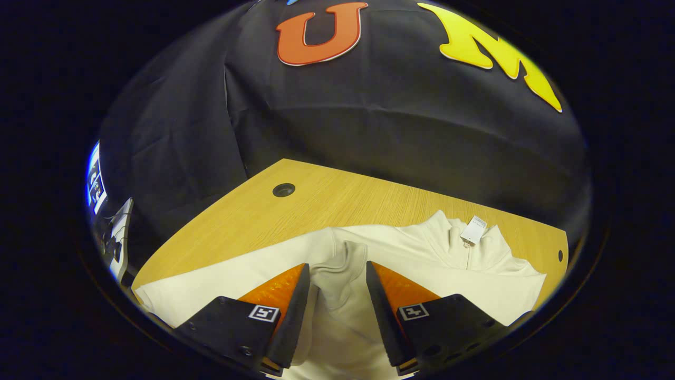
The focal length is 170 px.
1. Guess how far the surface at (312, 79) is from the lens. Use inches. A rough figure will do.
14
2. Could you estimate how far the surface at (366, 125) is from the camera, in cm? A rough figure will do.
37
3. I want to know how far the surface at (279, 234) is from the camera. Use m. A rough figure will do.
0.27
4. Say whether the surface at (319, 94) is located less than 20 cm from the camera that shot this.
no
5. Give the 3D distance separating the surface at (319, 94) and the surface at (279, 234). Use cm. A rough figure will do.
39
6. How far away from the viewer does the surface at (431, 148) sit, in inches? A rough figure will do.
13
